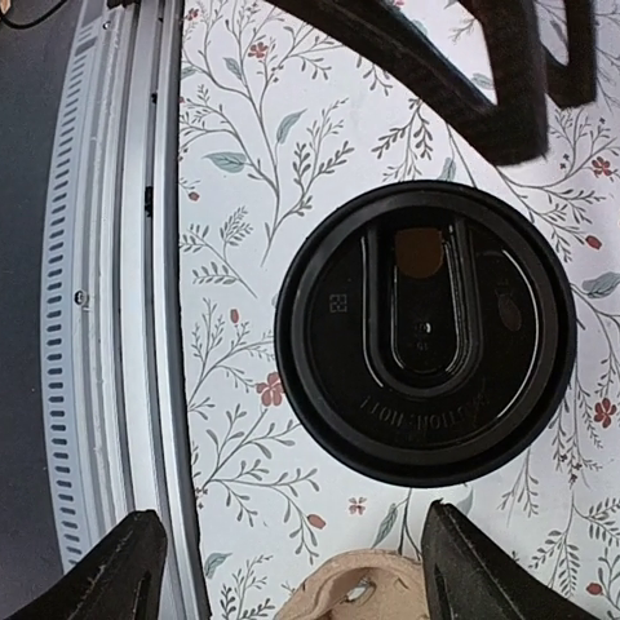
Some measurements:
**Question:** Determine whether the gripper is lined up with the lid at [425, 326] to a tolerance of 2.1 cm. True or false?
**Answer:** false

**Question:** How far away along the pointing direction is the brown cardboard cup carrier at [367, 584] from the gripper fingertips in centimeters?
**Answer:** about 6.0 cm

**Question:** To get my fingers lined up with the brown cardboard cup carrier at [367, 584], which way and how far do I move sideways in centimeters?
**Answer:** 4.5 cm to the right

**Question:** in my own camera frame should I move up or down so I'm pointing straight at the brown cardboard cup carrier at [367, 584]
**Answer:** down

**Question:** Forward gap along the approach axis between gripper tips and the lid at [425, 326] in centimeters?
**Answer:** about 3.4 cm

